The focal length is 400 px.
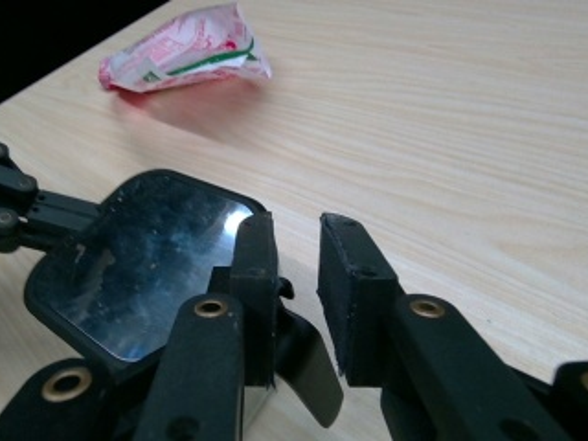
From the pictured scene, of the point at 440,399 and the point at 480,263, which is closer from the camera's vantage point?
the point at 440,399

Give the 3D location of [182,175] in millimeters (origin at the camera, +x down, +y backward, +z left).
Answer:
(-18, -153, 44)

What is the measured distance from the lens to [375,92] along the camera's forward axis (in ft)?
1.075

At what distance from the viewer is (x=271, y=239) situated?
0.295 ft

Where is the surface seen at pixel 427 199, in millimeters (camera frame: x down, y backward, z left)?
(-13, -247, -79)

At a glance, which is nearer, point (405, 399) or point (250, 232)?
point (405, 399)

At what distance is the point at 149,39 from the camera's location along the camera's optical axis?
0.372 m

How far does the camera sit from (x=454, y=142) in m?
0.277

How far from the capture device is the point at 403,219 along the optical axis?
240 mm

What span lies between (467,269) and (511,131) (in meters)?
0.119

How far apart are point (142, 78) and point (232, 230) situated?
0.255 meters

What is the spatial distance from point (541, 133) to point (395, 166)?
0.096 meters

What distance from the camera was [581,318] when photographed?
0.190 meters

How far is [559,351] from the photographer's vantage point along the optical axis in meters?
0.182

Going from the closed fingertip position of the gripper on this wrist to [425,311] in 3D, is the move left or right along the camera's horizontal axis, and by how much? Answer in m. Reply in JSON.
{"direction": "right", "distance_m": 0.023}

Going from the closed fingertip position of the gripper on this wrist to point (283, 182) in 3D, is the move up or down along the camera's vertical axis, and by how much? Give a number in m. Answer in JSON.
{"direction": "up", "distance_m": 0.032}

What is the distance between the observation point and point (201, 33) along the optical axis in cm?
34.0

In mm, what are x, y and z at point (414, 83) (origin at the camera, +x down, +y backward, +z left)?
(-110, -329, -96)

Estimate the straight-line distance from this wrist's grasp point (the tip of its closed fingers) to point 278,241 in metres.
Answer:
0.128

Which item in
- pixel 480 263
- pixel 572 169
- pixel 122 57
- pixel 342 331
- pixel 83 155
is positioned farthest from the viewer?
pixel 122 57

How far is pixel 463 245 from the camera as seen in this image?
223 millimetres

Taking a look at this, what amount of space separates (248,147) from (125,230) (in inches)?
7.00

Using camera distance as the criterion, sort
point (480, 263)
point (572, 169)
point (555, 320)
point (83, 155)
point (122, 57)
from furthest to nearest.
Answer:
point (122, 57) → point (83, 155) → point (572, 169) → point (480, 263) → point (555, 320)

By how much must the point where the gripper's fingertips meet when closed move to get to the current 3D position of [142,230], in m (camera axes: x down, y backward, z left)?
(-0.003, -0.023, 0.053)

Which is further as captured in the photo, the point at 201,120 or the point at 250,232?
the point at 201,120

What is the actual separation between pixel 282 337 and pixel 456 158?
205 millimetres

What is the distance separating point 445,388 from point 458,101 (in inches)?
11.49
